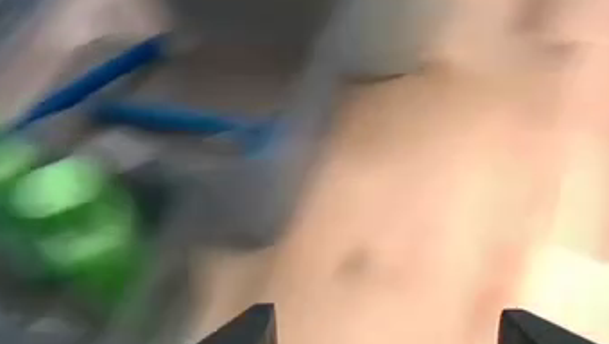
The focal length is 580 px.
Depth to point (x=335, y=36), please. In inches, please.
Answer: The camera is 13.1 in from point (x=335, y=36).
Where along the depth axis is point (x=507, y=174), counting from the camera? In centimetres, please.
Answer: Somewhere near 30.5 cm.
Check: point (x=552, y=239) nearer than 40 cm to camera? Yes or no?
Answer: yes
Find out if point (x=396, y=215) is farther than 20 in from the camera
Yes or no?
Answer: no
